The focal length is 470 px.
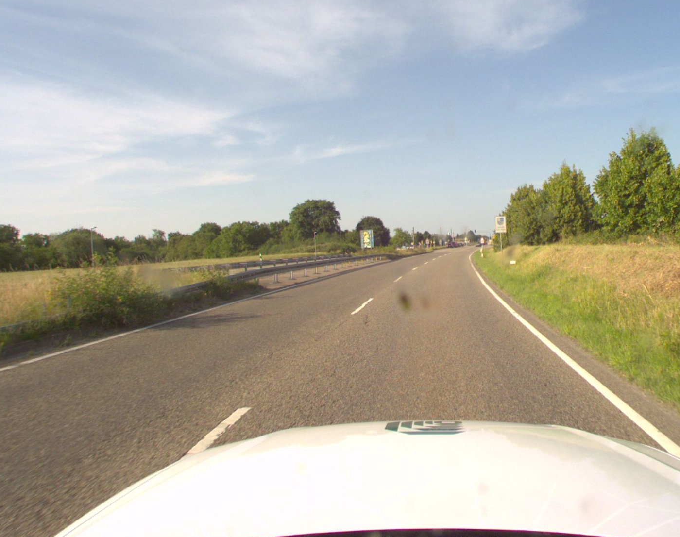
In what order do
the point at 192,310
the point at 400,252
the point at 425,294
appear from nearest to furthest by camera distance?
the point at 192,310
the point at 425,294
the point at 400,252

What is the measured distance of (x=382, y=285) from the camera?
17.6m

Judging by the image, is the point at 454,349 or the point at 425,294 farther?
the point at 425,294

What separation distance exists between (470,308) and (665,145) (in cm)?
1281

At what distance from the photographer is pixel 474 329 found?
8114 millimetres

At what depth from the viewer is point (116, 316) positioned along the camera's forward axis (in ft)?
32.2

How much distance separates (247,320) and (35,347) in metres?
3.44

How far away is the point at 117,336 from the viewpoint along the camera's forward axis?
8.98 metres

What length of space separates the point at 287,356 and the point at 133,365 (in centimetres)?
192

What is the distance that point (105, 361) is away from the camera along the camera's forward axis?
22.9 ft

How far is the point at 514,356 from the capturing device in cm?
615

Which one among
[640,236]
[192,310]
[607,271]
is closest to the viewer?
[607,271]

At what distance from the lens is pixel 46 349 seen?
8104 millimetres

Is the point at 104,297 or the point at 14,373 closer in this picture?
the point at 14,373

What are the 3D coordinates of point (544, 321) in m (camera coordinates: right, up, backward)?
(3.98, -1.01, -8.62)

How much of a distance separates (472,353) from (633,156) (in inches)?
596

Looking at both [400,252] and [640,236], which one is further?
[400,252]

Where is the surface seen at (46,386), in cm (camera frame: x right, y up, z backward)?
(-320, -128, -600)

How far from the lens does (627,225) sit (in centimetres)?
1602

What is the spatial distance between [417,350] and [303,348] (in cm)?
169

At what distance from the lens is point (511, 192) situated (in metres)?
60.1

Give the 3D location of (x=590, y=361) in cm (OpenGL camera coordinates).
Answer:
(322, -118, -563)

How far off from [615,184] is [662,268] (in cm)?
1009
